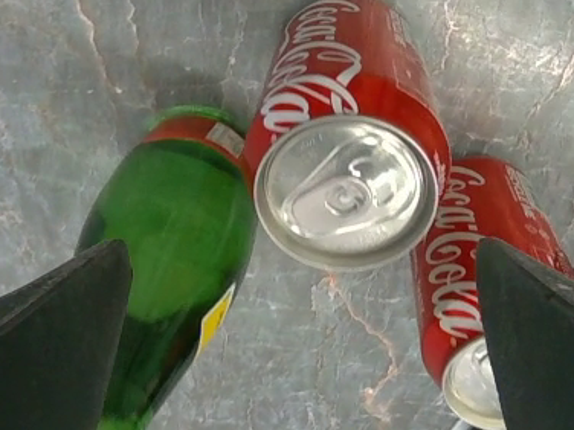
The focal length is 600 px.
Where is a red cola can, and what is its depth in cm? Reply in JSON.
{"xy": [348, 156], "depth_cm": 16.9}
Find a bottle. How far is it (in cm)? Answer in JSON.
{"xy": [174, 200], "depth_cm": 22.4}
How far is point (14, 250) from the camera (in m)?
0.343
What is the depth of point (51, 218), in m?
0.330
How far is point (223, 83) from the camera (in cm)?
28.2
